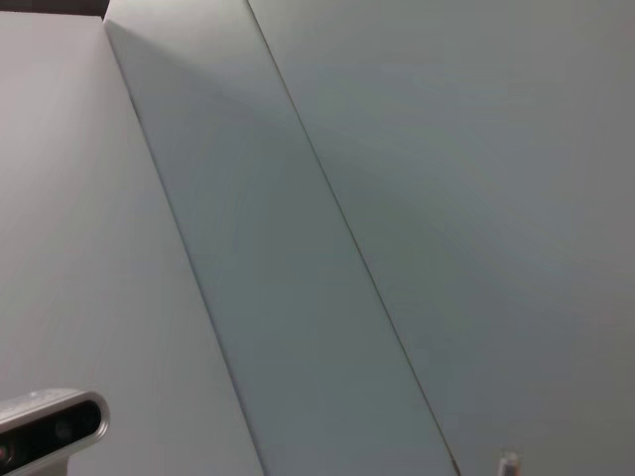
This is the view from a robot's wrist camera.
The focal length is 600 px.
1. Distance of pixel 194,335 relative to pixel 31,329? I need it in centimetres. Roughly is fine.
23 centimetres
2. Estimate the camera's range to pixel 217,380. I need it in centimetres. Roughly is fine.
93 centimetres
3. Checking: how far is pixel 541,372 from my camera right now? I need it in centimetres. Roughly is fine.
50 centimetres
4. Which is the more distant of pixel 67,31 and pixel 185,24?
Pixel 67,31
